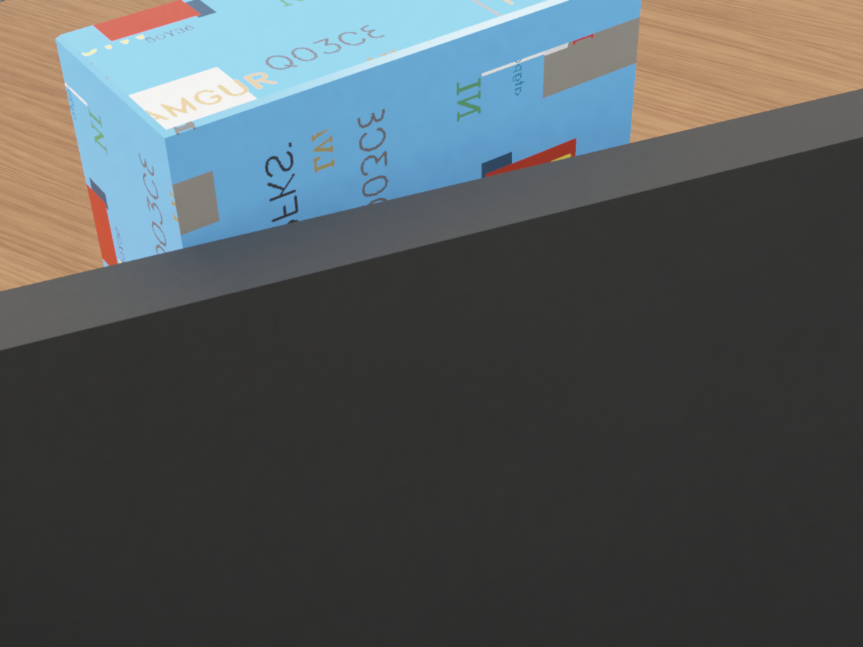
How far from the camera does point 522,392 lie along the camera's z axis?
223 mm

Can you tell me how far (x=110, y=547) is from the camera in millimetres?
208

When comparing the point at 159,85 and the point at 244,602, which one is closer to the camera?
the point at 159,85

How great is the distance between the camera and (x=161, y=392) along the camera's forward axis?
0.195 metres

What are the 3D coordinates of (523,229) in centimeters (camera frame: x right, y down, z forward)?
(1.4, -1.4, 20.3)

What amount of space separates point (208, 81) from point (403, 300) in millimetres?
45

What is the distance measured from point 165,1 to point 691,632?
0.481 metres

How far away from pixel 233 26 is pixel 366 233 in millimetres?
45

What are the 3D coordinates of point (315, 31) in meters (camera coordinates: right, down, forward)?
(-0.019, -0.047, 0.216)

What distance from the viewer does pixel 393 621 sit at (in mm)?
246

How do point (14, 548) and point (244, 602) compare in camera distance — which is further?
point (244, 602)

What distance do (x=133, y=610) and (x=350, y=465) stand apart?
0.043 metres

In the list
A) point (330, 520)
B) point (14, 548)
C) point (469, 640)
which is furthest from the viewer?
point (469, 640)

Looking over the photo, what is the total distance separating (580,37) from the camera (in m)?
0.231

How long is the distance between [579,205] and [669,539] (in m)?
0.088

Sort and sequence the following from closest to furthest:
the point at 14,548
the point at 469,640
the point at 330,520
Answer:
the point at 14,548 < the point at 330,520 < the point at 469,640

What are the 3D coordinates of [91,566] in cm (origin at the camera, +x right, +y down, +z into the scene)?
(-5.3, 3.8, 20.9)

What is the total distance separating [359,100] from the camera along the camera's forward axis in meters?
0.209

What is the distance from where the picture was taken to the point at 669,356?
23.2 centimetres

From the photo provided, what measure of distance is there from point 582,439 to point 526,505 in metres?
0.016

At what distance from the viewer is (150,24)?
21.9 centimetres

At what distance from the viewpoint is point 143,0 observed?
2.190 ft
